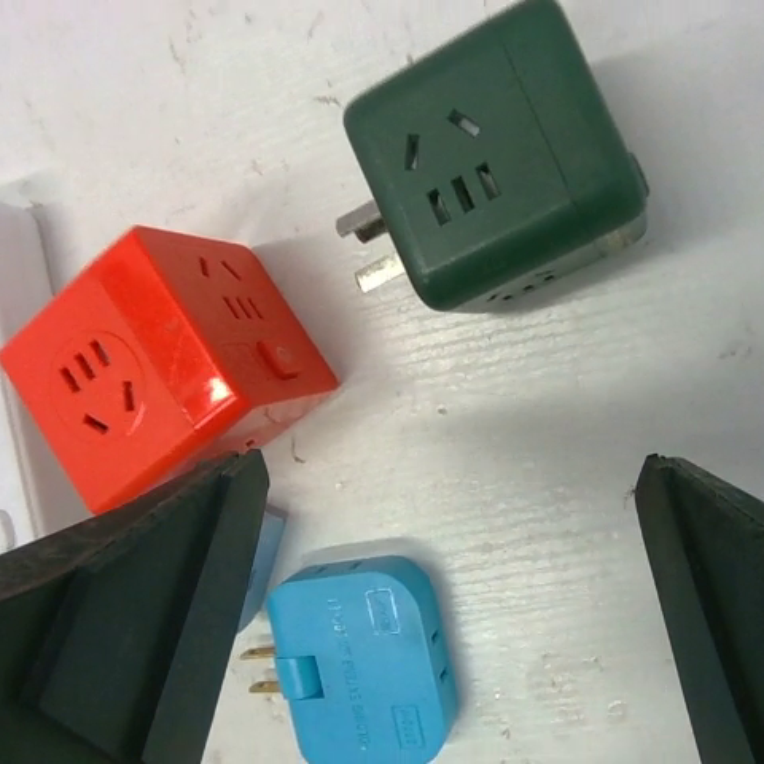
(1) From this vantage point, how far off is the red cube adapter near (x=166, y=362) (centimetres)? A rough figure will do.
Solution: Estimated at 18 centimetres.
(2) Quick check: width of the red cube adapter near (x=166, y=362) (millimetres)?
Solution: Just about 79 millimetres.
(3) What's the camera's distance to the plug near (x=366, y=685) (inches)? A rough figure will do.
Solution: I'd estimate 9 inches.
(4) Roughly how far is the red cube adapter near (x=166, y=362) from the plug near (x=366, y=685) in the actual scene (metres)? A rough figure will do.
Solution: Estimated: 0.12 metres.
